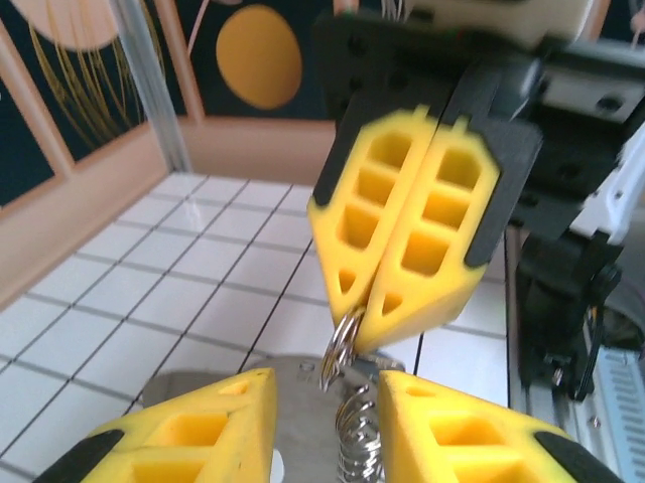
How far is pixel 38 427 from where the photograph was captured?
440 mm

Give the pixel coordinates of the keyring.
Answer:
(343,347)

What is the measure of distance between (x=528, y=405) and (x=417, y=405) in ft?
1.378

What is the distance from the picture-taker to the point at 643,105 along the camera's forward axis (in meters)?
0.111

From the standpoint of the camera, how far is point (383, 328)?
0.339 ft

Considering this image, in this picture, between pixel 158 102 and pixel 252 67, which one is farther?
pixel 158 102

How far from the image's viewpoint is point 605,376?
16.97 inches

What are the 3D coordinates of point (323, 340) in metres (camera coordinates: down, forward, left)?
(0.122, 0.503, -0.003)

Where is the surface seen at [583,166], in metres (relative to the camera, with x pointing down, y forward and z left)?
(-0.025, 0.127, -0.084)

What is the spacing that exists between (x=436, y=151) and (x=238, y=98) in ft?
2.566

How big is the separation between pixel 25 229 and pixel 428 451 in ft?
2.557

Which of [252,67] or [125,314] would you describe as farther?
[252,67]

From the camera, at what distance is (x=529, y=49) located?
118mm

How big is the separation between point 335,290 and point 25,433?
19.91 inches

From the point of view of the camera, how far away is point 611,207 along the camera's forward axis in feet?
1.219

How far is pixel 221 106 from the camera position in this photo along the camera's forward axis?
837mm

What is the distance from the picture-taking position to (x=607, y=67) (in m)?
0.109

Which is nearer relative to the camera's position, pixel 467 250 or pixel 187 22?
pixel 467 250
